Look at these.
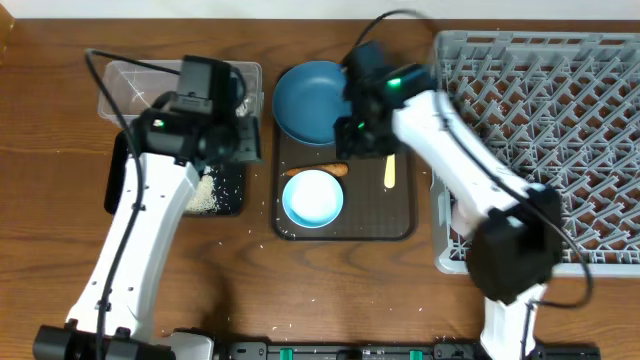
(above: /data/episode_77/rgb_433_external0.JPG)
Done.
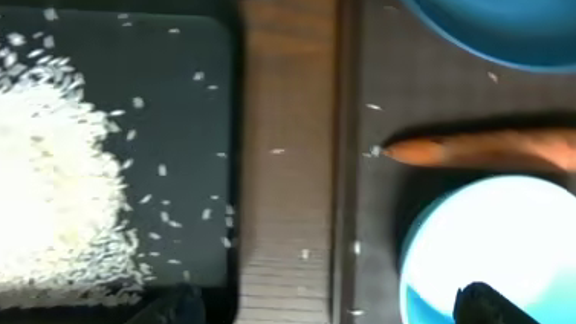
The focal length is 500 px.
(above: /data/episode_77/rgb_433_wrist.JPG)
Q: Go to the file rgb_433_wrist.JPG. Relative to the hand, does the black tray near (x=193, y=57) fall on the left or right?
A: Left.
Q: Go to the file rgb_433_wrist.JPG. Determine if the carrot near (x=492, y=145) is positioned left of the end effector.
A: Nope.
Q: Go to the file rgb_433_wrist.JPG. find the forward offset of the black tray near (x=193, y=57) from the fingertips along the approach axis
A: 20.2 centimetres.
